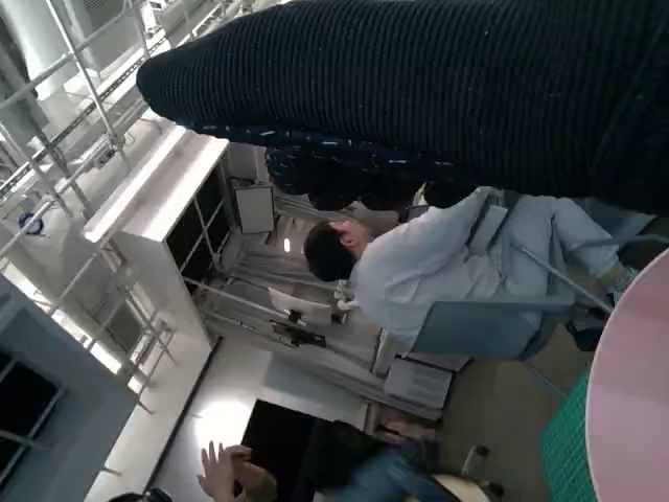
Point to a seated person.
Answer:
(418, 276)

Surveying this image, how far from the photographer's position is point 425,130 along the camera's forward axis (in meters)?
0.074

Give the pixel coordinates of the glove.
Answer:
[439,94]

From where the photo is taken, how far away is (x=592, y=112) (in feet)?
0.207

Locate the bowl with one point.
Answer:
(632, 409)

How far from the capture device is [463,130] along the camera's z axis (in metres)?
0.072

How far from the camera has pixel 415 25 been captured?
72 millimetres

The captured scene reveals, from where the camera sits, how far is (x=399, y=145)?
0.077 m

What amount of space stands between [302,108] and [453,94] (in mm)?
27

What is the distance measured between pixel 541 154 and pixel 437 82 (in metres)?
0.021

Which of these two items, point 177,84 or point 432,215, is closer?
point 177,84

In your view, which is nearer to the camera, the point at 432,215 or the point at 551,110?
the point at 551,110

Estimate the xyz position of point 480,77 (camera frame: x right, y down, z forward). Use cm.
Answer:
(2.4, -2.8, 6.8)

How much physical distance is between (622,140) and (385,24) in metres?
0.043

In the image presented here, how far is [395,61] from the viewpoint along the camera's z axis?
72 millimetres

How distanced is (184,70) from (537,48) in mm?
66

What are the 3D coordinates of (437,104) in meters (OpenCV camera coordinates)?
(0.018, -0.025, 0.071)

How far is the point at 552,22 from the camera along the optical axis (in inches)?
2.49

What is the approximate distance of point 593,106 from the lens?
0.205 ft
